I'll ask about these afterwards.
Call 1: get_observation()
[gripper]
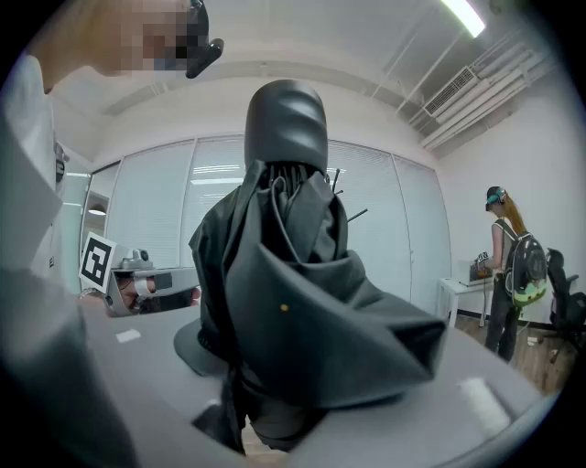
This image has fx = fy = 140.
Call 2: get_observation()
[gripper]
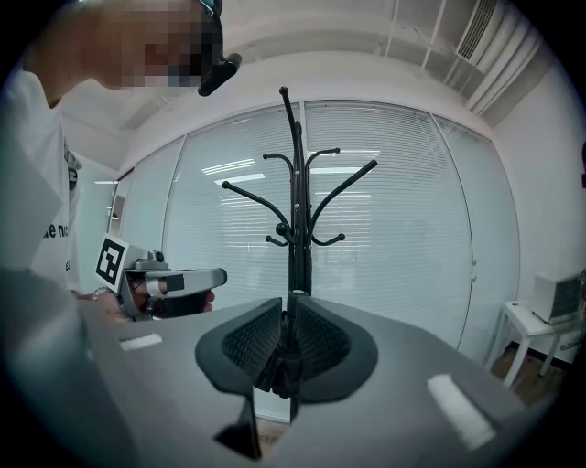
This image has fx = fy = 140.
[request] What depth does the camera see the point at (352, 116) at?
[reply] Maybe 85 centimetres.
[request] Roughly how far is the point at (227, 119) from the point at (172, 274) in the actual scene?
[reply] roughly 158 centimetres
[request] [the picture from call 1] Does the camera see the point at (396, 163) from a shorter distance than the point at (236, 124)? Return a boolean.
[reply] False
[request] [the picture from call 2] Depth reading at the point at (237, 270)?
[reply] It's roughly 83 centimetres from the lens.
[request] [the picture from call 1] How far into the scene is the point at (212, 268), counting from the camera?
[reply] Its depth is about 8 centimetres.
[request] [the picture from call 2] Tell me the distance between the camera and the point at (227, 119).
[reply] 108 centimetres, roughly.
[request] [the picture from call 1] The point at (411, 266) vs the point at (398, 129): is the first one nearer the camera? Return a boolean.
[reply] True
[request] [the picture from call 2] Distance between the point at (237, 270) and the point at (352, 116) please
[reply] I get 141 centimetres.
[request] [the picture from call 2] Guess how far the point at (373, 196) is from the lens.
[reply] 74 centimetres or so.
